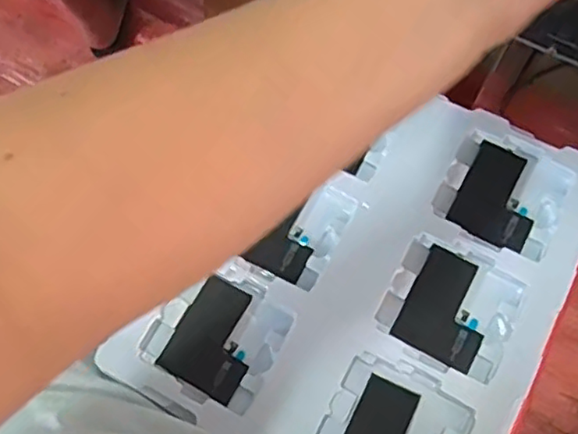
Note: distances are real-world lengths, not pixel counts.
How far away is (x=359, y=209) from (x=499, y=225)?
108mm

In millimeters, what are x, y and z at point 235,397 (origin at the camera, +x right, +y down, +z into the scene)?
(-37, 128, 435)

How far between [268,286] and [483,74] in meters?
0.267

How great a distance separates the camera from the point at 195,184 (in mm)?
191

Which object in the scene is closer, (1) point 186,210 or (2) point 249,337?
(1) point 186,210

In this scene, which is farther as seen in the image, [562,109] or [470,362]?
[562,109]

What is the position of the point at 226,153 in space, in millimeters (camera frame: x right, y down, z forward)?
(-19, -20, 192)

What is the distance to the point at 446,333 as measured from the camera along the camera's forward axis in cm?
44.6

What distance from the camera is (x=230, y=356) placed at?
44.7cm

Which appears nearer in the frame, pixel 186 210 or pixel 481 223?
pixel 186 210

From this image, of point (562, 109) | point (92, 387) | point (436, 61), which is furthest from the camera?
point (562, 109)

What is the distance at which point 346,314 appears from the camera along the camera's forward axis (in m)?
0.449

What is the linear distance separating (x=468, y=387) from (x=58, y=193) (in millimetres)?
342

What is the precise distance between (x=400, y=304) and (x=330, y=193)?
10.2 cm

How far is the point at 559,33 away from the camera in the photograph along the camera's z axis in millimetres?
418

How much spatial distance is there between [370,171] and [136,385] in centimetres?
23.9

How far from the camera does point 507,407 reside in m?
0.422

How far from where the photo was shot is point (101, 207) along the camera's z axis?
0.177 metres

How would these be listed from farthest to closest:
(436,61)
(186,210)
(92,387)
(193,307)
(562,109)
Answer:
(562,109), (193,307), (92,387), (436,61), (186,210)

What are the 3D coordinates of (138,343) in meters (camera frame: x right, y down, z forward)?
(-0.109, 0.091, 0.446)

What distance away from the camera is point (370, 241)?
466 mm

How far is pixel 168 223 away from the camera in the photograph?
191 millimetres

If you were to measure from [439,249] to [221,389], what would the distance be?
0.627 ft
